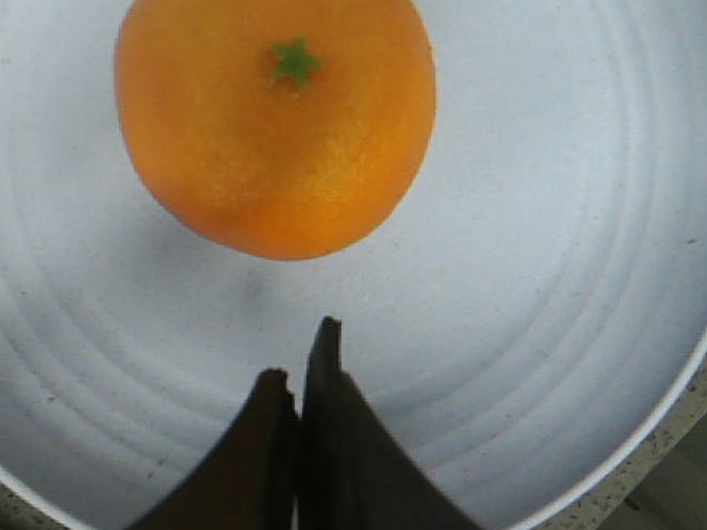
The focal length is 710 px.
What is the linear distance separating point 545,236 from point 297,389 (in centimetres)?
8.4

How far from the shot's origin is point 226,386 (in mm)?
196

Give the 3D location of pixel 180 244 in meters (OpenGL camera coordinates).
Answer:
(-0.048, 0.006, -0.195)

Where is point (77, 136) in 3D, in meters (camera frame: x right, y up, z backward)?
(-0.076, 0.035, -0.192)

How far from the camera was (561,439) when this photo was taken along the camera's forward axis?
0.19m

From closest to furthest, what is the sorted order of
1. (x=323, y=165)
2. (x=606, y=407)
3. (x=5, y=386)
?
(x=323, y=165)
(x=5, y=386)
(x=606, y=407)

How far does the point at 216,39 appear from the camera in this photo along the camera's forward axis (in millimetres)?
138

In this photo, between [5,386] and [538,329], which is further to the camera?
[538,329]

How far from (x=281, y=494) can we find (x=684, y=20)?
0.17 m

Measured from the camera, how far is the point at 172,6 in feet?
0.46

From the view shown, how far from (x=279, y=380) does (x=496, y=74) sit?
12.8 centimetres

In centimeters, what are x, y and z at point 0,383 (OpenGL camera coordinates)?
(-8.7, -2.9, -17.1)

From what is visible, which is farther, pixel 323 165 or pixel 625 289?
pixel 625 289

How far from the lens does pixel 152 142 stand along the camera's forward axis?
145mm

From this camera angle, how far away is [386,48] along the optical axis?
0.14m

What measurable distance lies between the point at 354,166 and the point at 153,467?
96 mm

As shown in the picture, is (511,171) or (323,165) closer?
(323,165)

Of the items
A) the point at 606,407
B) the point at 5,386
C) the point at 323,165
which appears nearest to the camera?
the point at 323,165

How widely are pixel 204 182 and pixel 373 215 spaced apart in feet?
0.12

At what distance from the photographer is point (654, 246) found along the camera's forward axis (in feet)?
0.69

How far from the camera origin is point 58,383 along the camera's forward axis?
18.1 cm

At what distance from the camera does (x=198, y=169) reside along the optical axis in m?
0.14

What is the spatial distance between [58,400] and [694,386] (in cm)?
18.1
